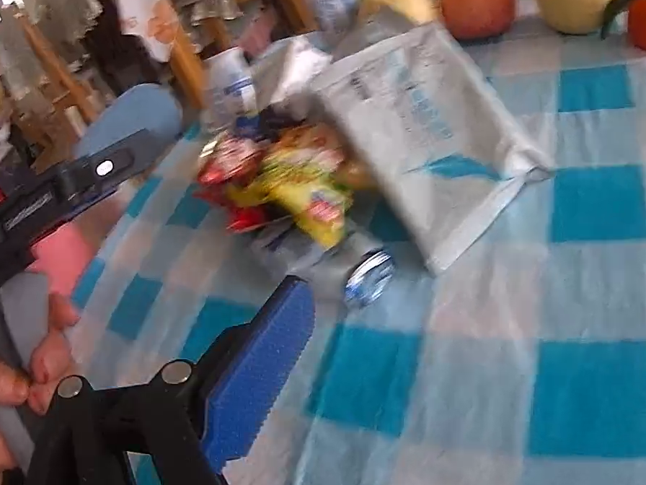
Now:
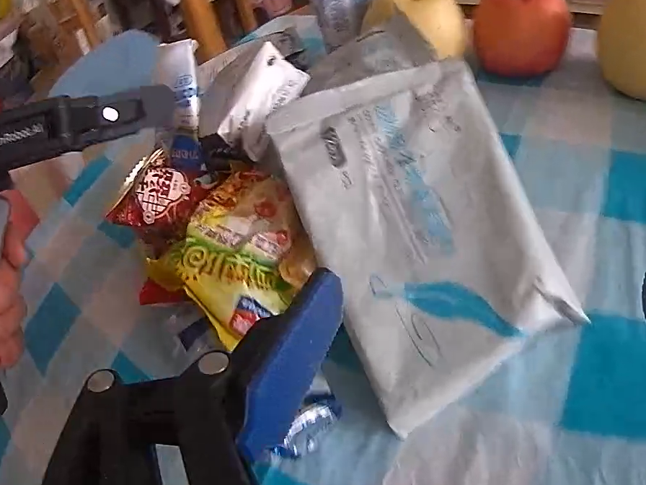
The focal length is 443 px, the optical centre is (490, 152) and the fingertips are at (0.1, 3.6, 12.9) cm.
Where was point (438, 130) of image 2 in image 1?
[429, 65]
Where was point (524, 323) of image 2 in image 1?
[506, 169]
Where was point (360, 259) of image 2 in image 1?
[392, 151]
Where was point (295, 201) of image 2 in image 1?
[340, 128]
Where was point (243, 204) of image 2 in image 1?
[302, 143]
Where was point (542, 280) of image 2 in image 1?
[515, 142]
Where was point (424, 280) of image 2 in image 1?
[437, 157]
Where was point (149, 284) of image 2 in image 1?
[238, 214]
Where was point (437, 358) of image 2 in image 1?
[455, 204]
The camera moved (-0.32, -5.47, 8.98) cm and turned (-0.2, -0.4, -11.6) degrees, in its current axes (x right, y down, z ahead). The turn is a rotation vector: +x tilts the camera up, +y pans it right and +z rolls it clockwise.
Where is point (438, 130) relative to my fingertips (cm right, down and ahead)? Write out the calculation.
Same point in image 1: (429, 65)
Lens distortion: small
Without the rotation = (429, 65) rotated by (0.2, 0.4, 11.6) degrees = (451, 53)
Disparity in y = 53 - 130 = -77 px
Pixels from centre = 53 - 152 = -99 px
Depth = (focal length × move down - pixels from centre × move ahead) / disparity = (443 × (-5.47) - (-99) × 8.98) / (-77) = (-2423.21 - (-889.02)) / (-77) = -1534.19 / (-77) = 19.9 cm
Right of the camera = (x - centre x) × depth / focal length = (438 - 490) × 19.9 / 443 = -2.3 cm
Down from the camera = (y - centre y) × depth / focal length = (130 - 152) × 19.9 / 443 = -1.0 cm
Offset = (right, down, depth) - fingertips = (-2.3, -1.0, 19.9) - (0.1, 3.6, 12.9) = (-2.4, -4.6, 7.0) cm
Between the fingers? no
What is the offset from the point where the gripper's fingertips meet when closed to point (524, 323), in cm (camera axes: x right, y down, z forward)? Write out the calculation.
Same point in image 1: (506, 169)
Lens distortion: small
Without the rotation = (506, 169) rotated by (0.2, 0.4, 11.6) degrees = (505, 171)
Disparity in y = 171 - 323 = -152 px
Pixels from centre = 171 - 152 = 19 px
Depth = (focal length × move down - pixels from centre × move ahead) / disparity = (443 × (-5.47) - 19 × 8.98) / (-152) = (-2423.21 - 170.62) / (-152) = -2593.83 / (-152) = 17.1 cm
Right of the camera ≈ 1.4 cm
Down from the camera ≈ 6.9 cm
Offset = (right, down, depth) - fingertips = (1.4, 6.9, 17.1) - (0.1, 3.6, 12.9) = (1.3, 3.3, 4.2) cm
Between the fingers? no
